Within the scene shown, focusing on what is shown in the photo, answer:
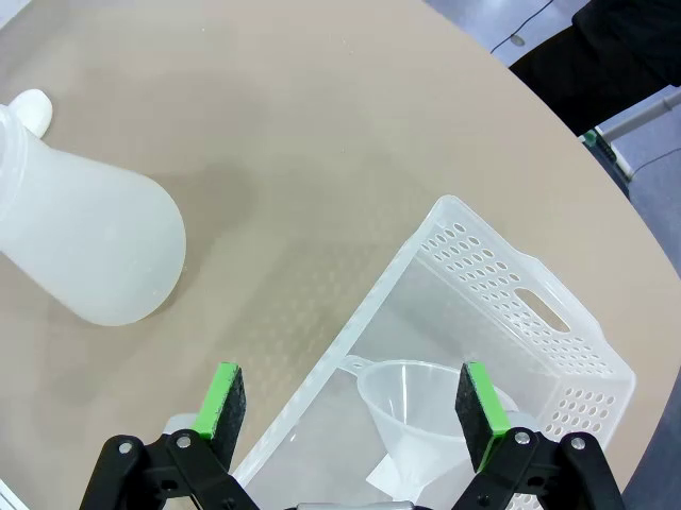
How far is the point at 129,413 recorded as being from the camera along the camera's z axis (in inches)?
8.91

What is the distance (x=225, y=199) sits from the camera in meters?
0.259

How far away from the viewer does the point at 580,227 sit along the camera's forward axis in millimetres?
318

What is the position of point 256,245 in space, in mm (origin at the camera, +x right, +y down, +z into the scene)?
(-59, -10, 260)

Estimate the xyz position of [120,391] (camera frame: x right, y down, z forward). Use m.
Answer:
(-0.156, 0.092, 0.227)

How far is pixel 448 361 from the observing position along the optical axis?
10.79 inches

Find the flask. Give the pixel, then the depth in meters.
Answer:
(90, 256), 0.151 meters

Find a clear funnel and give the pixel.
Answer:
(410, 408)

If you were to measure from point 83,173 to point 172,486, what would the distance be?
0.131 meters

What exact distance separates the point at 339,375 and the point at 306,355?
2.7 centimetres

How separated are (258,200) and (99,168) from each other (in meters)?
0.120

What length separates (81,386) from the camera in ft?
0.726

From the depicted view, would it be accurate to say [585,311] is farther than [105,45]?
No

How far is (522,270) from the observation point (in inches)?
8.37

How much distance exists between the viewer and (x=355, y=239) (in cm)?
27.3

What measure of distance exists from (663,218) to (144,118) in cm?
218.4

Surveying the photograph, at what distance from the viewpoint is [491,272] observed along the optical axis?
23.8cm

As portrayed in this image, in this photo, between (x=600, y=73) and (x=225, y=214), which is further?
(x=600, y=73)

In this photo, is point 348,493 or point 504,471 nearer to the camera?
point 504,471
